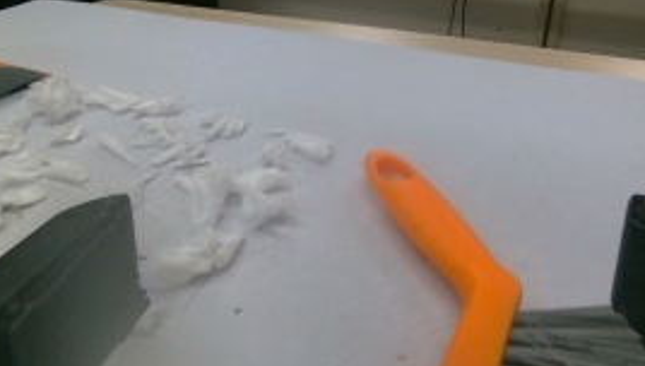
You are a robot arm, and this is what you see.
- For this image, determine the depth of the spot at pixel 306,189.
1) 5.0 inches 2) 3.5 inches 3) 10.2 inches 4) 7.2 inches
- 3) 10.2 inches
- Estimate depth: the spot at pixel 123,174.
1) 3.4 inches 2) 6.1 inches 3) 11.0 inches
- 3) 11.0 inches
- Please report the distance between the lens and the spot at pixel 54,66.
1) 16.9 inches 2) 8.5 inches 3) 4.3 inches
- 1) 16.9 inches
